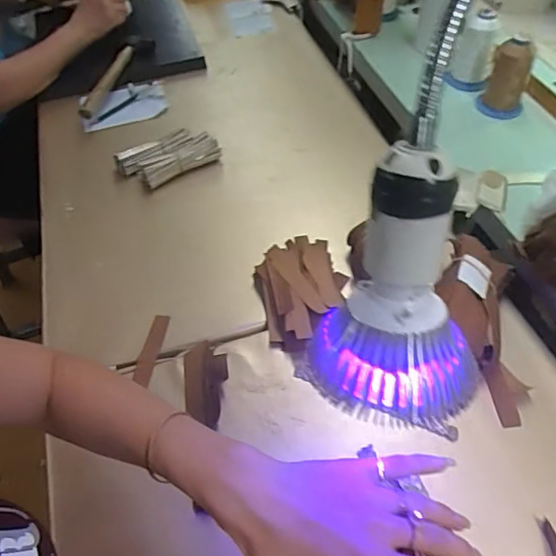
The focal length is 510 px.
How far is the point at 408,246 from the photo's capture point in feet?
0.756

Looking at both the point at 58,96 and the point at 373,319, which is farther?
the point at 58,96

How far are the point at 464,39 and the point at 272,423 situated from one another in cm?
64.5

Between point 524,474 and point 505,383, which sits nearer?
point 524,474

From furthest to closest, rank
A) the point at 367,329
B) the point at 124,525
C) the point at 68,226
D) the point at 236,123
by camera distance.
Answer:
the point at 236,123, the point at 68,226, the point at 124,525, the point at 367,329

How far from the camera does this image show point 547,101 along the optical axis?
75.3cm

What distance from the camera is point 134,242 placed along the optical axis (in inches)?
27.27

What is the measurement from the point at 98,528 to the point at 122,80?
72.6 centimetres

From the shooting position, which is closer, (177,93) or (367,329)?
(367,329)

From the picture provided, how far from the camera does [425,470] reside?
337 mm

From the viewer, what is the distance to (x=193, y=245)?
2.269 feet

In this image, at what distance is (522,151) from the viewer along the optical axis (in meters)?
0.790

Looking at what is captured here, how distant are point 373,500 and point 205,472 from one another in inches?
4.18

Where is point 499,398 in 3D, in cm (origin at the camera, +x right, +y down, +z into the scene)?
(22.5, 12.2, 51.8)

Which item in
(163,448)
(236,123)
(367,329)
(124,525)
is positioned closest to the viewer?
(367,329)

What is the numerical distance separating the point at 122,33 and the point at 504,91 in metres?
0.642

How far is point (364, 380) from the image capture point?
0.837 ft

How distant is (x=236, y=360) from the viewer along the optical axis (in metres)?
0.559

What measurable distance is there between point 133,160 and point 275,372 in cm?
39.2

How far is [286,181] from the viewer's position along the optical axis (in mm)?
744

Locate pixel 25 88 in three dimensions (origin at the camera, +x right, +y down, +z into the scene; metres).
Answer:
(-0.420, -0.315, 0.851)

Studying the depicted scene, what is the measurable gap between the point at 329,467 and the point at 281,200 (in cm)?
46.0

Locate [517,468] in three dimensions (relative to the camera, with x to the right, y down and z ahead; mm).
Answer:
(226, 179, 482)
